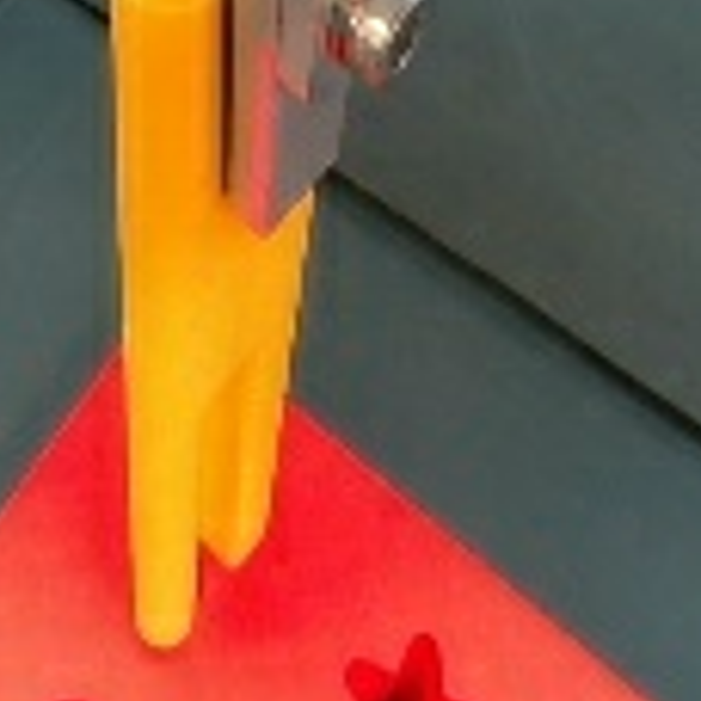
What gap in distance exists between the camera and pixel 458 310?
1.247 feet

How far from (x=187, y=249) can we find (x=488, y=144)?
0.239 meters

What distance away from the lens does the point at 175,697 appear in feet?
0.813

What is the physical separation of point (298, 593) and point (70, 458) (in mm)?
71

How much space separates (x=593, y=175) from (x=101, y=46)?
0.206 m

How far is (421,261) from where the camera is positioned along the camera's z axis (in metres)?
0.387

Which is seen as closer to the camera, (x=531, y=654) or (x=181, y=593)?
(x=181, y=593)

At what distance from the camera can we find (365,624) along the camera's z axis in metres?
0.267

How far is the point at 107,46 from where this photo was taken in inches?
16.13

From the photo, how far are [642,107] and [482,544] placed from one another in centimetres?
12.8

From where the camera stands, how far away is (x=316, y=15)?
0.380ft

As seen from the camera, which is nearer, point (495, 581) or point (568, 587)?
point (495, 581)

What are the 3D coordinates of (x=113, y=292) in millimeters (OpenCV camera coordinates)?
(-90, -17, 356)

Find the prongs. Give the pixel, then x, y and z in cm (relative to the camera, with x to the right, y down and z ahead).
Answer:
[181, 587], at (-4.0, 4.2, 22.3)

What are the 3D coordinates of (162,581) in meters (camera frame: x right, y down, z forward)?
(-0.043, 0.040, 0.220)

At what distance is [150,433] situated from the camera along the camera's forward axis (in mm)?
181

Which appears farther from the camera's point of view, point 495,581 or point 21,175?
point 21,175

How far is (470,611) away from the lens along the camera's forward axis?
274mm
